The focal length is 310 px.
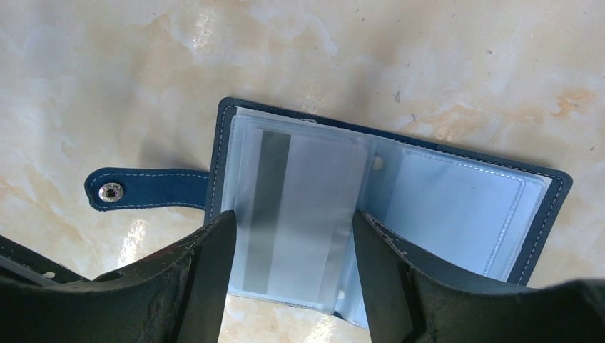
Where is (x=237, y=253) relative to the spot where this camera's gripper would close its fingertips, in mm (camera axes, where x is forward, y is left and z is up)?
(5, 29, -19)

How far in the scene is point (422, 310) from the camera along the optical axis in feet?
0.219

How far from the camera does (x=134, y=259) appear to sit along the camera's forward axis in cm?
18.0

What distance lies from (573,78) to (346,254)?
0.404 feet

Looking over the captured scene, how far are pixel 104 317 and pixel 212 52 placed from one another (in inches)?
4.83

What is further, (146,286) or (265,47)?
(265,47)

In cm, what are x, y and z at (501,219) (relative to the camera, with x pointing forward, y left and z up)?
(13.7, -8.9, -2.1)

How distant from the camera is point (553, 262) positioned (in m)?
0.149

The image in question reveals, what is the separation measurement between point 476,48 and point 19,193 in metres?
0.251

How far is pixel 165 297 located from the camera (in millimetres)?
68

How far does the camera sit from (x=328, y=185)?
14.1 cm

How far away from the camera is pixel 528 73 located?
0.422 feet

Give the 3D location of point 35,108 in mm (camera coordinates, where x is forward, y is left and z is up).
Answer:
(161, 142, 34)

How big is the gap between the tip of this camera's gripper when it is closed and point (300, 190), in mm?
14

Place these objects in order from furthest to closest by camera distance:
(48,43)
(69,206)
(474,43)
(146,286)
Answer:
(69,206)
(48,43)
(474,43)
(146,286)

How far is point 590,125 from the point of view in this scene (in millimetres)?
131

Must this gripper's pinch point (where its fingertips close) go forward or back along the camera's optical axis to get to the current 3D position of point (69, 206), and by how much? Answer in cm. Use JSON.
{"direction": "forward", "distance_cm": 2.7}

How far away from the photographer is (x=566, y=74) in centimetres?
12.7

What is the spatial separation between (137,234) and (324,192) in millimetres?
112

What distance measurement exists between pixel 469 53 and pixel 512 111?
32mm

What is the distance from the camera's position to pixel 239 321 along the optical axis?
183 millimetres

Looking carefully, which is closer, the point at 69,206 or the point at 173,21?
the point at 173,21

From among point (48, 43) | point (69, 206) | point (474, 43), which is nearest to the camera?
point (474, 43)

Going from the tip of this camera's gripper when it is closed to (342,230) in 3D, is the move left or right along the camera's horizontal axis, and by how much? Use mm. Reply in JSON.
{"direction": "right", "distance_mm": 23}

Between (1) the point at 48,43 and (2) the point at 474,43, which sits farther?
(1) the point at 48,43

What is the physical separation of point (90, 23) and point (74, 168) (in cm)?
7.7

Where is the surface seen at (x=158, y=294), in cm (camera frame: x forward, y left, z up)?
(6.4, 3.0, -2.5)
